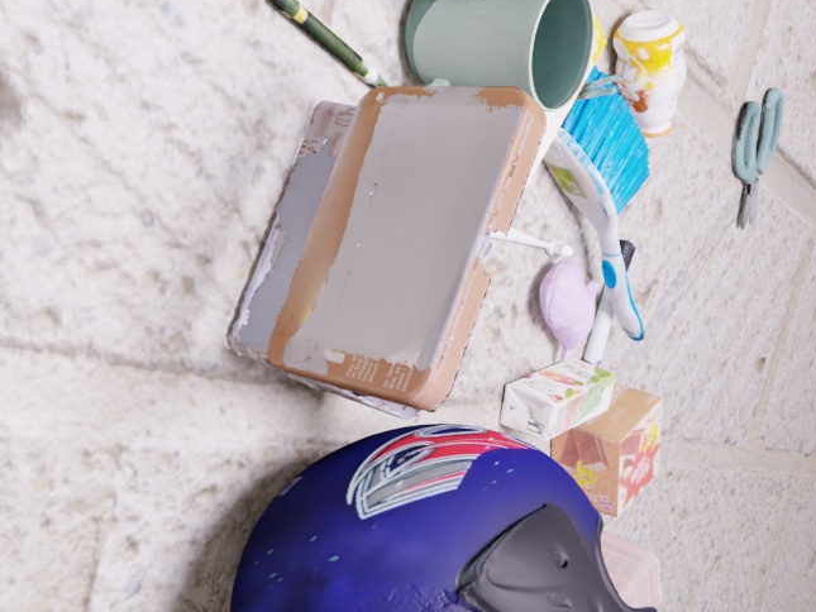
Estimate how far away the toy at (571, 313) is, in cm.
105.1
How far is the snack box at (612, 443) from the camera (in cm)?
116.3
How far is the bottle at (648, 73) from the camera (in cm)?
103.8
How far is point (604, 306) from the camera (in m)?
1.139
